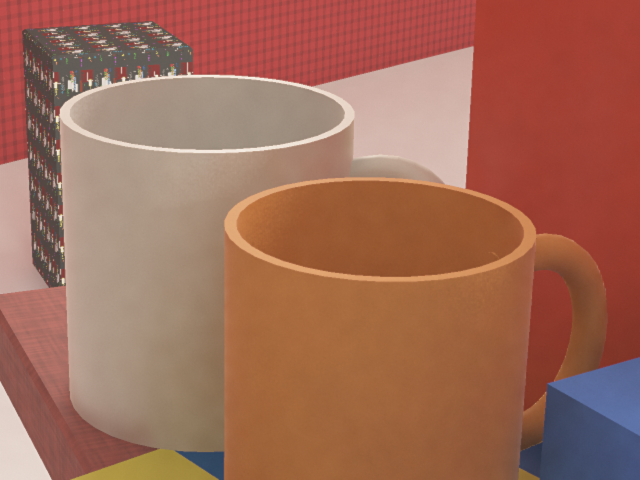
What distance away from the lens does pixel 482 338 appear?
1.192ft

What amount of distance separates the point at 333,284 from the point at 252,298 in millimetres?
25

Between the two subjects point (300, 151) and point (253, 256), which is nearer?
point (253, 256)

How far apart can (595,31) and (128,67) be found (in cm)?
186.8

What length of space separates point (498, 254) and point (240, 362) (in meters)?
0.077

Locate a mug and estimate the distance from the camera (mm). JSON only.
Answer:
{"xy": [389, 340], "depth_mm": 355}

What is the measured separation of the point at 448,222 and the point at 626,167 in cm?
5.7

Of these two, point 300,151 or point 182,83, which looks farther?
point 182,83

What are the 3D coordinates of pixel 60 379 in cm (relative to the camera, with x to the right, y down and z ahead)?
(-8.6, 4.6, 51.0)

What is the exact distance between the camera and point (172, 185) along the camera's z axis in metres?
0.435

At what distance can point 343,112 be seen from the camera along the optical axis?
0.479 metres

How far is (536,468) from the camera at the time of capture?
0.459 metres

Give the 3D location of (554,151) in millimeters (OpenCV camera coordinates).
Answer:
(69, -26, 454)

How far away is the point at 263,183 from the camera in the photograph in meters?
0.439

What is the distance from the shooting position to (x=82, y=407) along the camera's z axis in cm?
48.1

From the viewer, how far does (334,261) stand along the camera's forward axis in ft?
1.401

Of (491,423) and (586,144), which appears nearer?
(491,423)

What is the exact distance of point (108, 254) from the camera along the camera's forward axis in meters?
0.451
